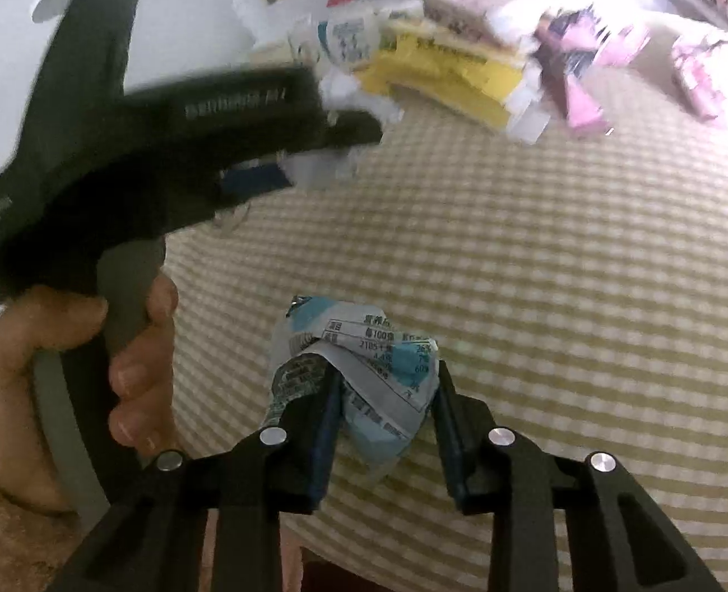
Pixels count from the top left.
Report the depth value at the spot at 468,151.
A) 19 cm
B) 9 cm
C) 13 cm
Answer:
A
Quick one: depth of the crumpled blue-and-white wrapper near 353,364?
A) 18 cm
B) 11 cm
Answer:
B
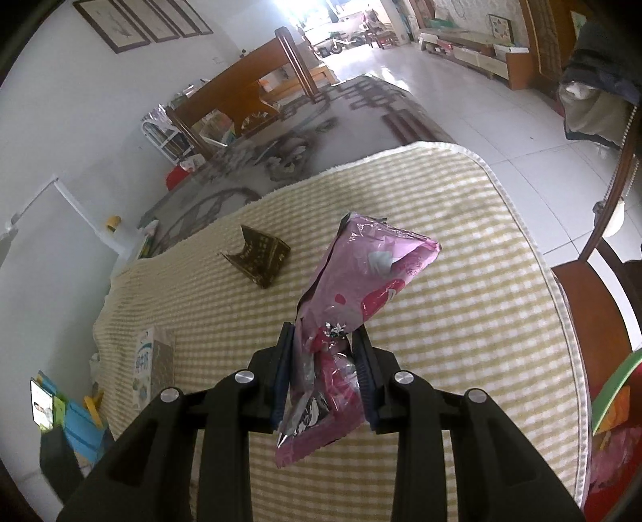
Report the depth value at the pink foil wrapper near 362,273.
A) 15 cm
B) 10 cm
Answer:
B
Quick one: depth of the spot at 335,405?
A) 9 cm
B) 17 cm
Answer:
A
